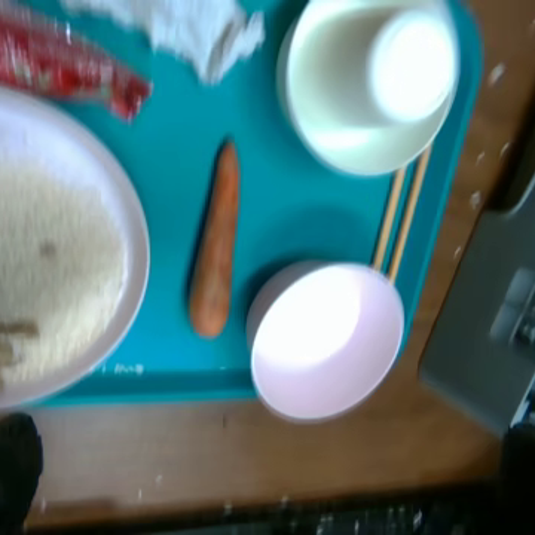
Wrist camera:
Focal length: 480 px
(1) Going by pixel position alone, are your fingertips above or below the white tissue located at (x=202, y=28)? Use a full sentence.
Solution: In the image, the fingertips are below the white tissue located at (x=202, y=28).
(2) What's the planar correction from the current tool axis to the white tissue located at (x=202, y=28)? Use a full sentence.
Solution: Aligning the claw with the white tissue located at (x=202, y=28) in the gripper's frame takes 3.9 cm left and 7.4 cm up.
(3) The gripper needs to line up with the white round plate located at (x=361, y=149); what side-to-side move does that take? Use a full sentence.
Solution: The side offset from the fingertips to the white round plate located at (x=361, y=149) works out to 5.6 cm right.
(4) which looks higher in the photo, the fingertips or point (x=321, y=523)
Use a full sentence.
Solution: The fingertips are higher in the photo.
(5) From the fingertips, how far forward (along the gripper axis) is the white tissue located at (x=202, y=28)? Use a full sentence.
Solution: In the gripper's forward direction, the gap from the tips to the white tissue located at (x=202, y=28) measures 23.1 cm.
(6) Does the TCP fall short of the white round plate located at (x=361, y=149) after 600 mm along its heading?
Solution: No
